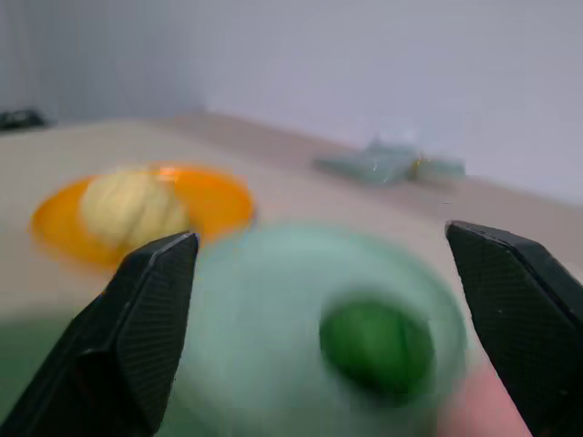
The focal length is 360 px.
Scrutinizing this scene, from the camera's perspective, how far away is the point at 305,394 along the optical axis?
18.6cm

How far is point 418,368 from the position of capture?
18.1 centimetres

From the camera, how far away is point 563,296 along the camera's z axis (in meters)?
0.062

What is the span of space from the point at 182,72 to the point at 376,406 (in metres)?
0.841

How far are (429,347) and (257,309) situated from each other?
11.3 cm

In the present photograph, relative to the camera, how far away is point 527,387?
69 millimetres

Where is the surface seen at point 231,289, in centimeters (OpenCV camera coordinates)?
(-4.0, 5.2, 26.6)

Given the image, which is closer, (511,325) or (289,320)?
(511,325)

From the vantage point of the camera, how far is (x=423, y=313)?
23.6 cm

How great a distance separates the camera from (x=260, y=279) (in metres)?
0.278

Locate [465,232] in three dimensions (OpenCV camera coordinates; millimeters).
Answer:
(46, 4, 92)

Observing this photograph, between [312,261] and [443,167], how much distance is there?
0.983 ft

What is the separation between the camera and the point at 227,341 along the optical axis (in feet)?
0.725

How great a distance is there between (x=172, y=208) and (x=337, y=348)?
0.174 meters

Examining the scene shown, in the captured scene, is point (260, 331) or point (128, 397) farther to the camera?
point (260, 331)

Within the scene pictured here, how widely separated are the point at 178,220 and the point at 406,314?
0.190 meters

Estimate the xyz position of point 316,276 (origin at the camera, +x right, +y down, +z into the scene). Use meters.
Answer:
(0.024, 0.046, 0.284)

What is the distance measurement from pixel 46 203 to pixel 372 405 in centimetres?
33.8

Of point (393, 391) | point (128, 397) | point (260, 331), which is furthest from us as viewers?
point (260, 331)

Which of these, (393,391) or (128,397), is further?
(393,391)

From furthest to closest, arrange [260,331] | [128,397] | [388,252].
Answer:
1. [388,252]
2. [260,331]
3. [128,397]

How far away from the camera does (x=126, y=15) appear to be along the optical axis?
34.13 inches

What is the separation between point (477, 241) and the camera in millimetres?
86
